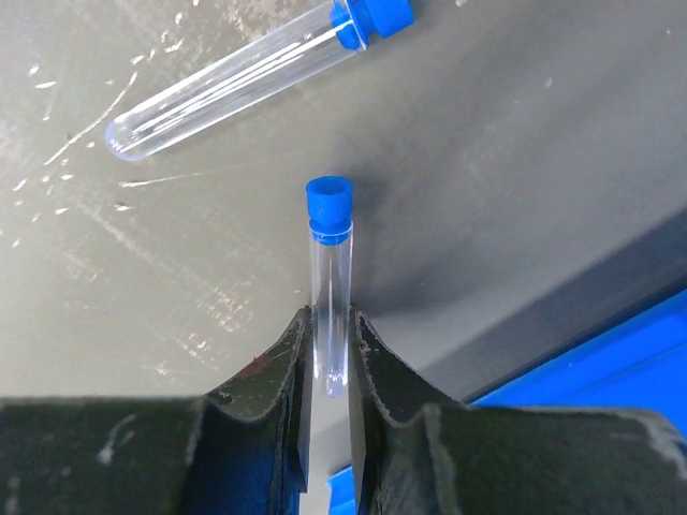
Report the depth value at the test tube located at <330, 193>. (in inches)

Roughly 4.4 inches.

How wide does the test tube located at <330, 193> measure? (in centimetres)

1.3 centimetres, roughly.

